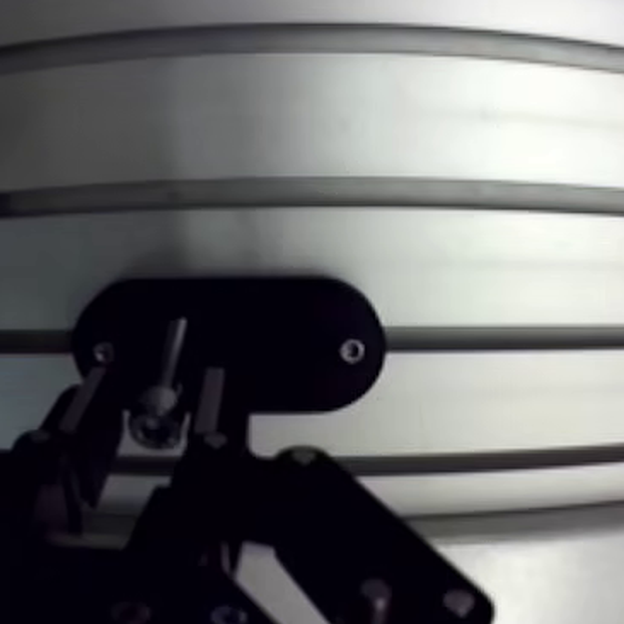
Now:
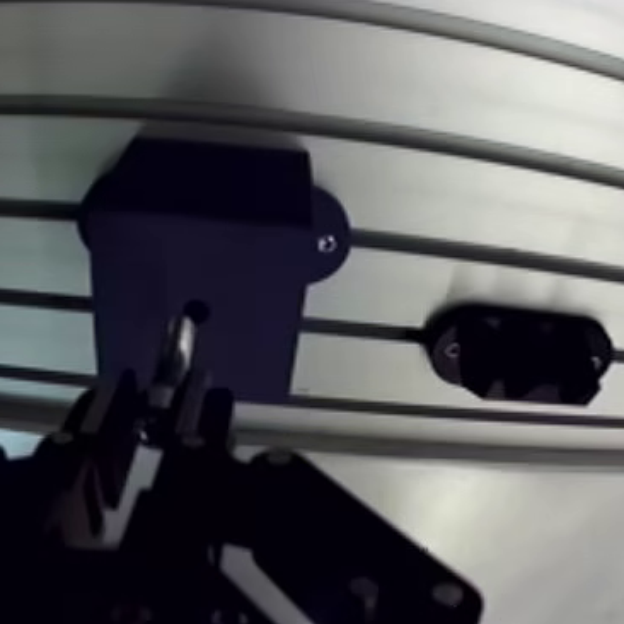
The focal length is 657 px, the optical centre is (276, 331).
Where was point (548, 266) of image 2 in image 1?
[224, 203]
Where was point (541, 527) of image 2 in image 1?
out of view
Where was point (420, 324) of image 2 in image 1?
[63, 323]
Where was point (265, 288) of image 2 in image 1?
out of view
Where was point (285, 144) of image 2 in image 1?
out of view
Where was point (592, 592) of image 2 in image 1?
out of view
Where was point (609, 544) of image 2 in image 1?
out of view
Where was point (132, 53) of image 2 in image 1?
out of view
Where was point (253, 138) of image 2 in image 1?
out of view
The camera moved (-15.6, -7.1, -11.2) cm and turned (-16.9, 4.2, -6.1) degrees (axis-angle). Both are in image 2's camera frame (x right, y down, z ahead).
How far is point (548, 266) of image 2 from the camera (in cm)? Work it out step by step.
Same point in image 1: (224, 203)
Lens distortion: too large to triangulate
Depth ~ 29.9 cm
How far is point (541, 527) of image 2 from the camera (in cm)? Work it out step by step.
Same point in image 1: out of view, so can't triangulate
Depth ~ 40.2 cm
